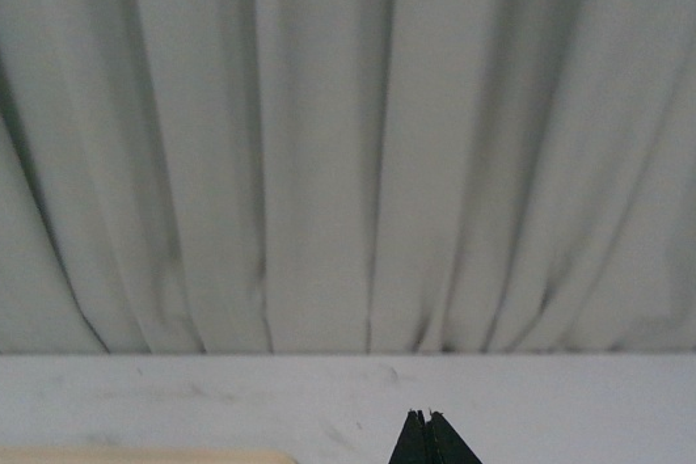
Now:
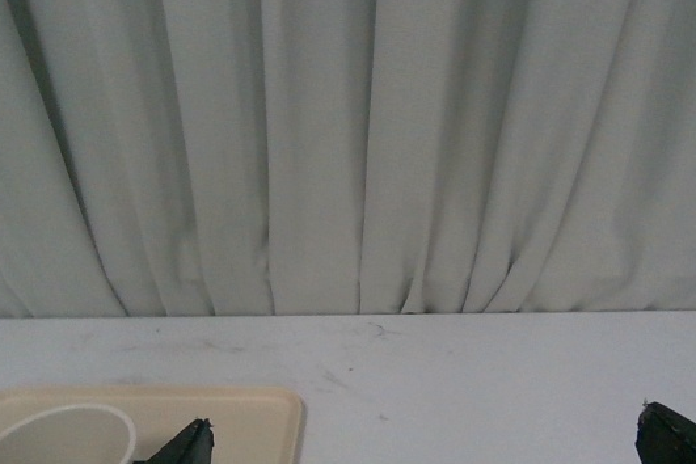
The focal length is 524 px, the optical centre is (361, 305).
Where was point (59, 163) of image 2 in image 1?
[21, 184]
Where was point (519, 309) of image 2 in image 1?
[551, 349]
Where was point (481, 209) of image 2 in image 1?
[513, 239]
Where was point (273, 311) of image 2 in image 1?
[271, 350]
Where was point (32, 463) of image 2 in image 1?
out of view
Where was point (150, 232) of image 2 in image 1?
[127, 264]
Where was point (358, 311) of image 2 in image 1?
[368, 350]
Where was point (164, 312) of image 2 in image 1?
[148, 349]
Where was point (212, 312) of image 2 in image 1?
[203, 349]
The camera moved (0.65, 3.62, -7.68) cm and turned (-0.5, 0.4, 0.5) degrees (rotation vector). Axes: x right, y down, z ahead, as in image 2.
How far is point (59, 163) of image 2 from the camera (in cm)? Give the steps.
Match in image 1: (21, 184)
Lens distortion: small
Without the rotation = (21, 184) rotated by (0.5, -0.4, -0.5) degrees = (14, 182)
Disparity in x = 14 − 59 = -45 px
Pixels from centre = 14 − 361 = -347 px
Depth = (focal length × move right − pixels from centre × move ahead) / disparity = (524 × 0.65 − (-347) × (-7.68)) / (-45) = (340.6 − 2664.96) / (-45) = -2324.36 / (-45) = 51.7 cm
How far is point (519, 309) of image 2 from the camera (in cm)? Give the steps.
Match in image 1: (551, 349)
Lens distortion: small
Without the rotation = (551, 349) rotated by (0.5, -0.4, -0.5) degrees = (547, 343)
Disparity in y = 343 − 309 = 34 px
Pixels from centre = 343 − 305 = 38 px
Depth = (focal length × move down − pixels from centre × move ahead) / disparity = (524 × 3.62 − 38 × (-7.68)) / 34 = (1896.88 − (-291.84)) / 34 = 2188.72 / 34 = 64.4 cm
